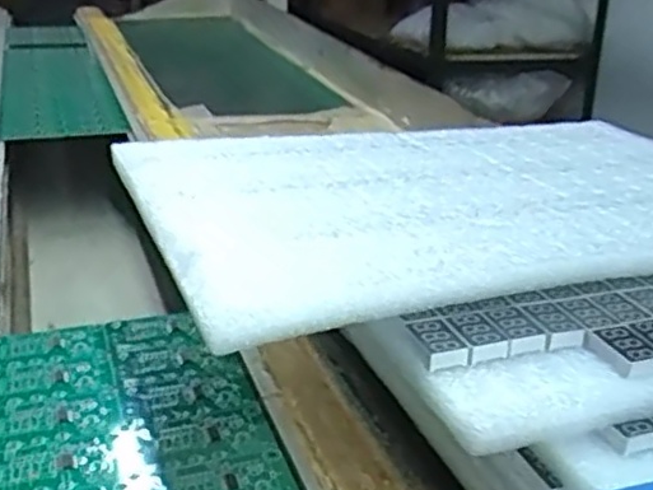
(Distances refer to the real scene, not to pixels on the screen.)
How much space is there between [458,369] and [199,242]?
116 mm

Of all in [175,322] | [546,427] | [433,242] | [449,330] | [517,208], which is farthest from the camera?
[175,322]

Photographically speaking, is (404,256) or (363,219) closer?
(404,256)

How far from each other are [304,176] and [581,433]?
0.20m

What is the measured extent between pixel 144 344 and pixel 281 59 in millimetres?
943

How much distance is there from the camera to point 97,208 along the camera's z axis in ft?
3.18

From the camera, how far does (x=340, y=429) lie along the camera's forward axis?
0.36 meters

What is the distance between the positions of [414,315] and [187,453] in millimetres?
139

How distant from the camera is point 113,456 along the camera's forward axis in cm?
36.3

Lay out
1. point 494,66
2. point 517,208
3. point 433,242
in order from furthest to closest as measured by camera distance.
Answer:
1. point 494,66
2. point 517,208
3. point 433,242

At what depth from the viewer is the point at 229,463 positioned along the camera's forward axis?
354 mm

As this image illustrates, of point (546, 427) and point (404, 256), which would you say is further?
point (404, 256)

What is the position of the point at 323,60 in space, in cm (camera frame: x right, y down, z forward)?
(-0.2, -26.8, 120.4)

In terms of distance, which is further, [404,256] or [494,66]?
[494,66]

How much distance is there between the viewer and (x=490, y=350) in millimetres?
269

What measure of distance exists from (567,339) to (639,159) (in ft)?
0.69

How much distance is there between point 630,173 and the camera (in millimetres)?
415

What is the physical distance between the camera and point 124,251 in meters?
0.86

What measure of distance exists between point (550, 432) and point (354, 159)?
221 millimetres

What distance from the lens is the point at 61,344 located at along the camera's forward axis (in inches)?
17.94

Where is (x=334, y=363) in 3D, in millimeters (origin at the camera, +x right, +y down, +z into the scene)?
(4, 60, 409)

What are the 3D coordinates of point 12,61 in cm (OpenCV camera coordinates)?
(-47.0, -27.4, 128.3)

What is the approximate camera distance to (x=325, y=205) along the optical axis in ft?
1.17
